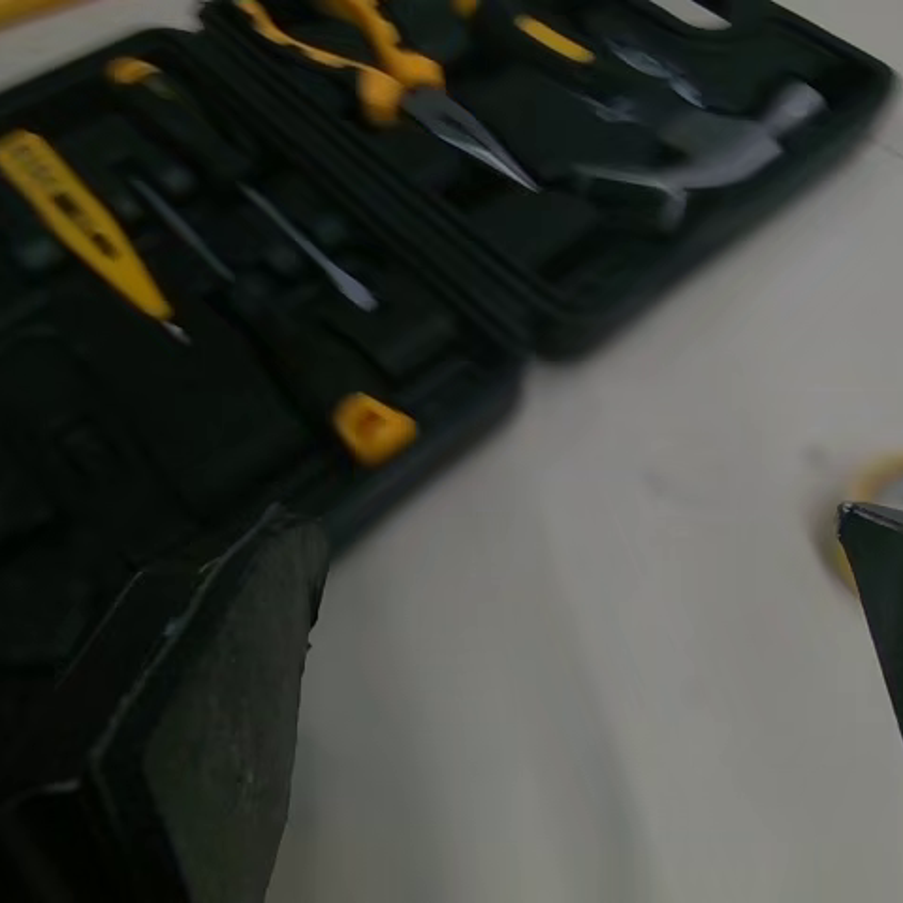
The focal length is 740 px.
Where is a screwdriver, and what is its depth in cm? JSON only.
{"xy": [23, 158], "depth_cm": 26.5}
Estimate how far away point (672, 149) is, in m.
0.263
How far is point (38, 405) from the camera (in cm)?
22.0
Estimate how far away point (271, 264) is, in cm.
24.4
